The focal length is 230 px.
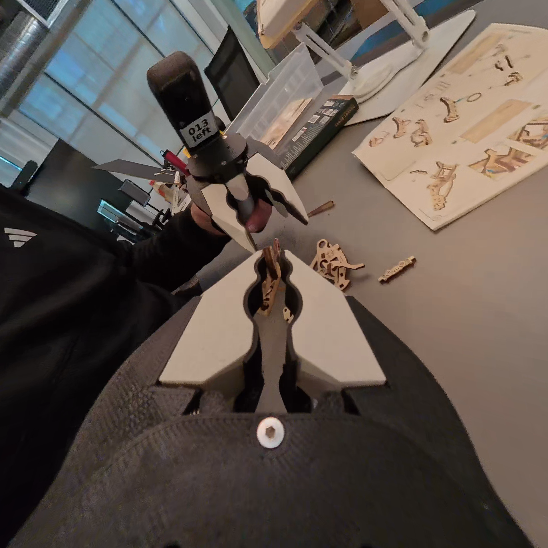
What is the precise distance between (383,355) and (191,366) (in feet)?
0.190

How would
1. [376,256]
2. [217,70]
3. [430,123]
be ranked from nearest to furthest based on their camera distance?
[376,256] → [430,123] → [217,70]

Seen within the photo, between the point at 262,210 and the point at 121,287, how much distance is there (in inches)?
8.42

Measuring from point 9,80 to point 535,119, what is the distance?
517.9cm

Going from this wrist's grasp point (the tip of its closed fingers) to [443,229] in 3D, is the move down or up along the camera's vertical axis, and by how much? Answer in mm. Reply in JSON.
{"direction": "up", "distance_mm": 21}

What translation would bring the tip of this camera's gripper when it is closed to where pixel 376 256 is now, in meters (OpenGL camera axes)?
(0.095, 0.001, -0.062)

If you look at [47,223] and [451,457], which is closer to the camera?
[451,457]

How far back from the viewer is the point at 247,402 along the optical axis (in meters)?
0.231

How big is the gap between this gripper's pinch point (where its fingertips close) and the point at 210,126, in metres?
0.191

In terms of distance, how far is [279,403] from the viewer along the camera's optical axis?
20.7 cm

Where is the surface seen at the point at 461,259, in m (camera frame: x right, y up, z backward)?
(0.133, 0.011, -0.163)

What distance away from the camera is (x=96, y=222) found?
3.204 m

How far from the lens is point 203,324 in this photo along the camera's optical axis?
81mm

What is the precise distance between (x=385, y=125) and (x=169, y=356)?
33.2 cm

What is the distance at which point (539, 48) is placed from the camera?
0.195 m

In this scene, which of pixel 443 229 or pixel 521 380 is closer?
pixel 521 380

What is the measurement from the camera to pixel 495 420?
0.115 m

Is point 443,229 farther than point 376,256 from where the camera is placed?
No

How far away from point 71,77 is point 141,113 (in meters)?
0.995

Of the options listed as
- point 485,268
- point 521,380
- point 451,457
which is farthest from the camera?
point 485,268

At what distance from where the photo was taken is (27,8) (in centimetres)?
272.6

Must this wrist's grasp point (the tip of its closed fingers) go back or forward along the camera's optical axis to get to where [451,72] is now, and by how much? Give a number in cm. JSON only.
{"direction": "forward", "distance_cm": 8.7}

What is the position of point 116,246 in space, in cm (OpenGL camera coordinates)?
(-26.9, 4.7, -39.4)

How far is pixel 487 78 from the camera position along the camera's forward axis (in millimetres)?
213

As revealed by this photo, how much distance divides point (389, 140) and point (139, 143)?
5.420 meters

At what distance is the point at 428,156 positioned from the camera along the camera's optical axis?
0.227m

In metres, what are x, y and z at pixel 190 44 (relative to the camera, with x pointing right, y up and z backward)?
(-1.511, 4.157, -4.162)
